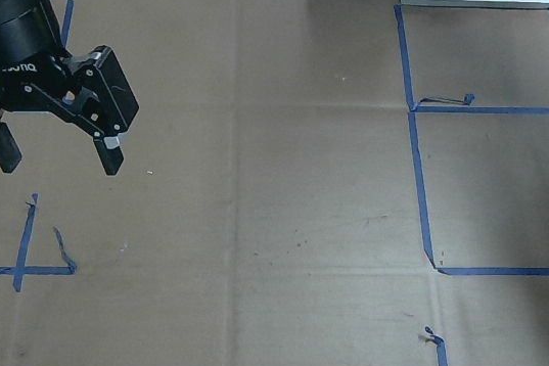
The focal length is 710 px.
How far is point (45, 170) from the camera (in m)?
0.91
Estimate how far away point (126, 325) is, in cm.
81.0
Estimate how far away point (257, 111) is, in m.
0.96
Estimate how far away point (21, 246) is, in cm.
85.7
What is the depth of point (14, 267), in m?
0.84
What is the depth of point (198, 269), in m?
0.85
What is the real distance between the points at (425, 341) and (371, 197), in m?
0.19
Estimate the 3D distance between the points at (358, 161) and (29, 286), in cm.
43.5
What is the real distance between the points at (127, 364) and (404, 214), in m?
0.38
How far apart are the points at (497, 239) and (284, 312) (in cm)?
28.4
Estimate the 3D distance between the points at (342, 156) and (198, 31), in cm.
28.7
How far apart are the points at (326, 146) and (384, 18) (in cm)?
23.9
